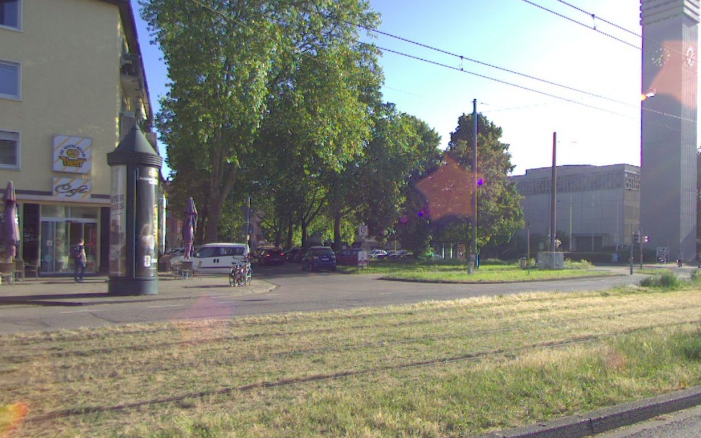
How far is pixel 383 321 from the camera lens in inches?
365

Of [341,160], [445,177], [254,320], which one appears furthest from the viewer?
[445,177]

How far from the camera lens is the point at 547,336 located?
8.03 m

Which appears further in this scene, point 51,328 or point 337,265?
point 337,265

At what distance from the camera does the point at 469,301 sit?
43.4ft

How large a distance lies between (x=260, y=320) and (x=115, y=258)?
10.6 meters

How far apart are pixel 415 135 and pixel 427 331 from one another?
159ft

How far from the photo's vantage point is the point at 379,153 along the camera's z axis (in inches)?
1891

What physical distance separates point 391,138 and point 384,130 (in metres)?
3.79

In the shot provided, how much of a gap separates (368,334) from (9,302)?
34.3ft

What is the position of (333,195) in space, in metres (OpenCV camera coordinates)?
(-1.42, -1.89, 46.32)

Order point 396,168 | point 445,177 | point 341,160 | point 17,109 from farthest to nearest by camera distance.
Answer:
1. point 445,177
2. point 396,168
3. point 341,160
4. point 17,109

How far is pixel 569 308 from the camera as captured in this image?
38.6ft

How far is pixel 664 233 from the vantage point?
71.7m

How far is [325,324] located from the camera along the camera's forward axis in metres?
8.94

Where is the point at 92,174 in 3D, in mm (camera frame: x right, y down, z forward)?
(-11789, -1955, 25848)

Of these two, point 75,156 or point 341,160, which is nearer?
point 75,156

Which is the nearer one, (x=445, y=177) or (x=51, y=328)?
(x=51, y=328)

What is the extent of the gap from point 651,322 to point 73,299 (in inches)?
525

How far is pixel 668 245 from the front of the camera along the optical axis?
7132 centimetres

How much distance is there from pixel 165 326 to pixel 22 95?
66.9 feet

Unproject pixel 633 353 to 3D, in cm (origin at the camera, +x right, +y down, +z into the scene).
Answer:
(341, 156, 667)

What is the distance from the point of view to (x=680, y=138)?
71.9 meters
